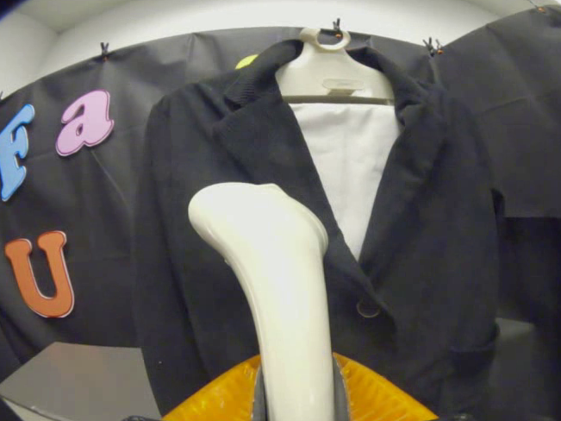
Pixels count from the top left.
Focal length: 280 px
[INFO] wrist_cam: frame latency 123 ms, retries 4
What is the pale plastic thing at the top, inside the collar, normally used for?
Hanging up clothes
Pick the farther one: pixel (341, 264) or the point at (352, 165).
point at (352, 165)
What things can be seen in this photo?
A dark jacket, a hanger, colourful letters, a smooth cream-white object, orange gripper fingers, and a black cloth backdrop
If I'm looking through this camera, how far away is the point at (283, 319), in mm? Leave out the unit.
112
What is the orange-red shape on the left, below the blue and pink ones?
A letter U
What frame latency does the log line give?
123 ms
